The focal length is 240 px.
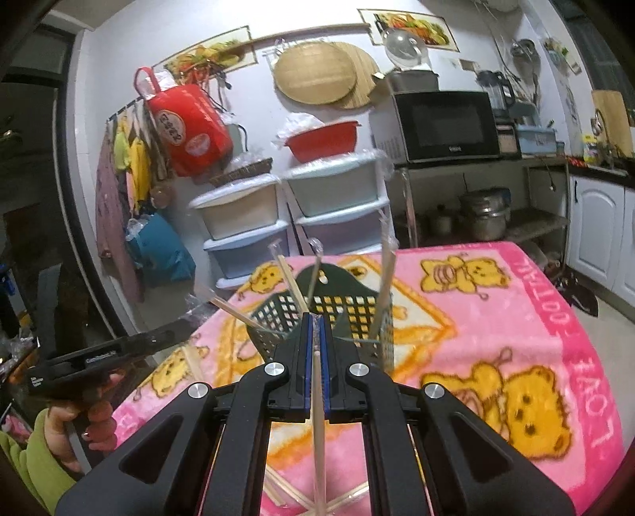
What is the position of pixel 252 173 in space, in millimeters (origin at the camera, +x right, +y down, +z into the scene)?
(-226, -319, 823)

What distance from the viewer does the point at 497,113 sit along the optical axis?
2.297 ft

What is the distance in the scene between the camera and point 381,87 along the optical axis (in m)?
0.753

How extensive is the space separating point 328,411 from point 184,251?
1242mm

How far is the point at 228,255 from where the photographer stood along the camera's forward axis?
0.888 m

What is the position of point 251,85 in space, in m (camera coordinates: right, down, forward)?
(-0.305, -0.847, 0.926)

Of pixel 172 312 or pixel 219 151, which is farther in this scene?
pixel 172 312

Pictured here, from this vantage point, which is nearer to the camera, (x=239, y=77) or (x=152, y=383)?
(x=152, y=383)

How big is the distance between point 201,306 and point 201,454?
3.980 feet

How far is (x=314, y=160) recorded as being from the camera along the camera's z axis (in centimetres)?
82.6

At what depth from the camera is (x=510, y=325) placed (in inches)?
11.57

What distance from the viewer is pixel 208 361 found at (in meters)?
0.418

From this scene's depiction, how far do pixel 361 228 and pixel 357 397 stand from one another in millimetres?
825

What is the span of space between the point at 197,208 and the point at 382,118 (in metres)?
0.806

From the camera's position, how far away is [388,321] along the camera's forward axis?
0.847 ft

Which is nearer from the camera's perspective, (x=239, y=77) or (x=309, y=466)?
(x=309, y=466)

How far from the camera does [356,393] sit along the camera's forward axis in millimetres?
70

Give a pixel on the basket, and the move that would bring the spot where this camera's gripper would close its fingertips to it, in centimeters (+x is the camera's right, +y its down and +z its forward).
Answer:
[349, 314], offset (4.5, 3.3, 18.6)
